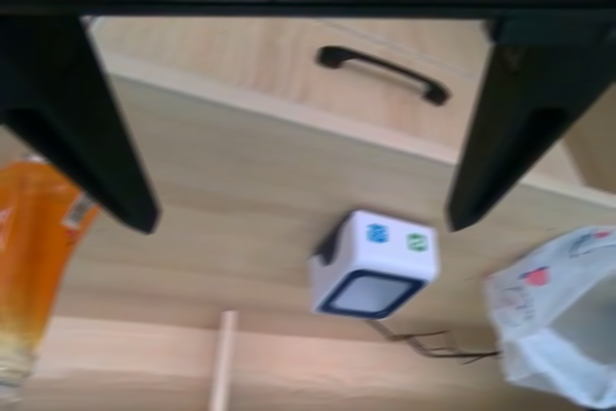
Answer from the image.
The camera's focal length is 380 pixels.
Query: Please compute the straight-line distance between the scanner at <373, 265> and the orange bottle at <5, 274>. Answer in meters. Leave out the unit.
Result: 0.262
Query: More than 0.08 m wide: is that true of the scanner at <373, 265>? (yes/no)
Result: yes
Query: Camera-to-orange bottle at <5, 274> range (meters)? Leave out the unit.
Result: 0.227
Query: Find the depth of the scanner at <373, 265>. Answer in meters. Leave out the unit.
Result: 0.337
